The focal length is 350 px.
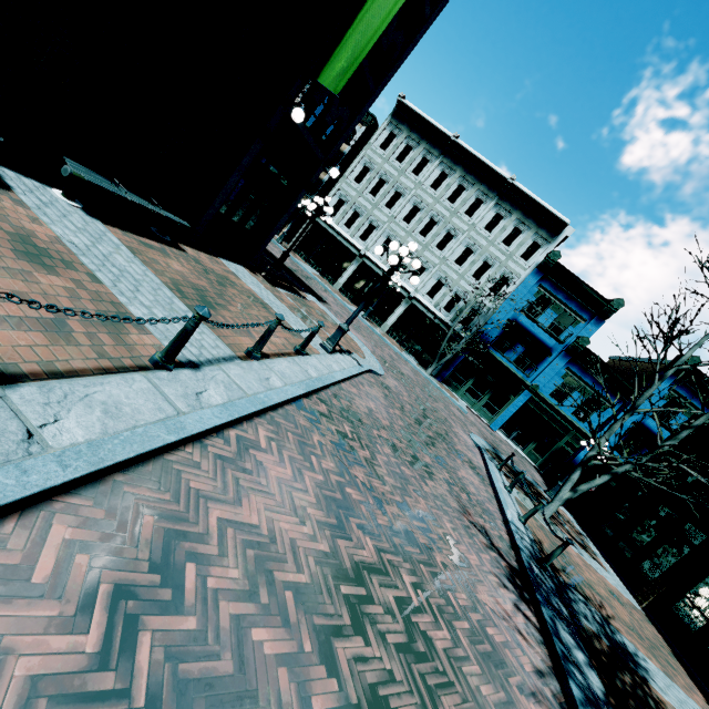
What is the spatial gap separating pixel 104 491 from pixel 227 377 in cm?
236

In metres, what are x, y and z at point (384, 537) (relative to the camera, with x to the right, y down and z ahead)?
(0.40, 2.38, 4.60)

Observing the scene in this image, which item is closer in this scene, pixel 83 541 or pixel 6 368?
pixel 83 541

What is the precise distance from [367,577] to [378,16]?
11.0 metres

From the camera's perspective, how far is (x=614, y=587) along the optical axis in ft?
36.2

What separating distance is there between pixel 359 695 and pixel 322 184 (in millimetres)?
30761

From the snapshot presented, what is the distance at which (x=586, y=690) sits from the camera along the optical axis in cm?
472

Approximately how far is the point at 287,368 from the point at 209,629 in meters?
4.61

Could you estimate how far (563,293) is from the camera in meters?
23.7

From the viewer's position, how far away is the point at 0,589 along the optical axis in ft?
5.89

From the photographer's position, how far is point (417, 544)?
504 cm

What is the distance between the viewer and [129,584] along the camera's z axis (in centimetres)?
220

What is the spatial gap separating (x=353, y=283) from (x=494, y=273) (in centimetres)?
1021

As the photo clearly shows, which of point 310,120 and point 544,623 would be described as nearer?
point 544,623

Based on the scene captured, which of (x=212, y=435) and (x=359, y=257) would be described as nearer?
(x=212, y=435)

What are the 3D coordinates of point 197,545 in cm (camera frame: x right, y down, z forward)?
(-120, 147, 272)

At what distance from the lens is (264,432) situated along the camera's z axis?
4.62 meters

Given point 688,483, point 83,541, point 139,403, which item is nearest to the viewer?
point 83,541

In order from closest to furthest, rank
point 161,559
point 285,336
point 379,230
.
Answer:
1. point 161,559
2. point 285,336
3. point 379,230

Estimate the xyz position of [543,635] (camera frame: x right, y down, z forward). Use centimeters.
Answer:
(290, 431, 544)

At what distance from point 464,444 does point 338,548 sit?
1082cm

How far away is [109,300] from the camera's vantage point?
436cm

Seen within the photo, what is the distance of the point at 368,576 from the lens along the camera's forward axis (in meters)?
3.78
